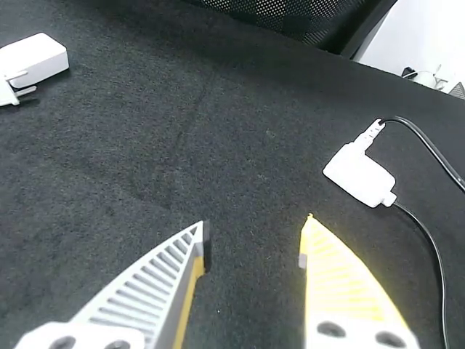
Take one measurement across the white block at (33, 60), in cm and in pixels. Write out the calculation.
True size: about 3.3 cm
Endpoints: (25, 39), (41, 81)
Size in the image = sqrt((41 - 25)^2 + (81 - 39)^2) = 45 px
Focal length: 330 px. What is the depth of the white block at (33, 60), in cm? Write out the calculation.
Depth = focal length * true size / size in the image = 330 * 3.3 / 45 = 24.2 cm
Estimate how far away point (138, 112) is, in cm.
25.5
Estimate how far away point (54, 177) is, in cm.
20.5
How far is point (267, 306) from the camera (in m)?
0.189
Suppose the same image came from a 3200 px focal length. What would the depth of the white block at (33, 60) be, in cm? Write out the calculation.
Depth = focal length * true size / size in the image = 3200 * 3.3 / 45 = 234.7 cm
